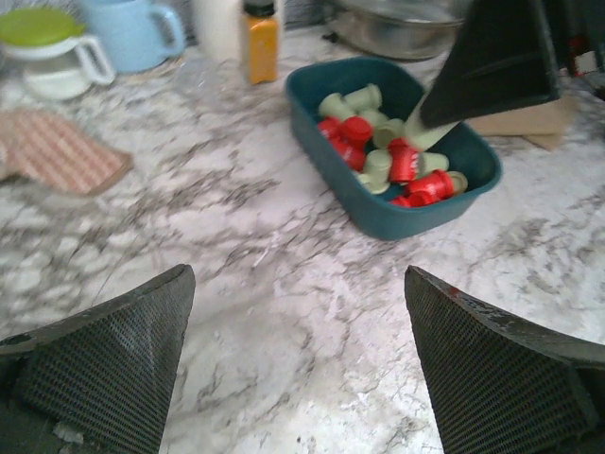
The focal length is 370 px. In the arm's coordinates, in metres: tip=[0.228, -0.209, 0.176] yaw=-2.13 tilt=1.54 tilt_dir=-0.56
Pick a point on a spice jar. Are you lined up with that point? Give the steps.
Spice jar: at (261, 27)
Going straight down, the gripper lands at: (272, 387)
Gap right in the image ≈ -0.036 m
Gap up in the image ≈ 0.404 m
Image right, in the arm's axes = (cos(yaw), sin(yaw)) = (cos(-2.13), sin(-2.13)) = (-0.531, -0.848)
Image up, in the arm's axes = (-sin(yaw), cos(yaw)) = (0.848, -0.531)
Move = gap right · image right + gap up · image up = -0.036 · (-0.531, -0.848) + 0.404 · (0.848, -0.531) = (0.362, -0.184) m
Target = tip + move = (0.228, -0.209) + (0.362, -0.184) = (0.590, -0.393) m
Distance to move = √(0.362² + (-0.184)²) = 0.406 m
Lined up (within 0.02 m)? 0.406 ≥ 0.02, so no
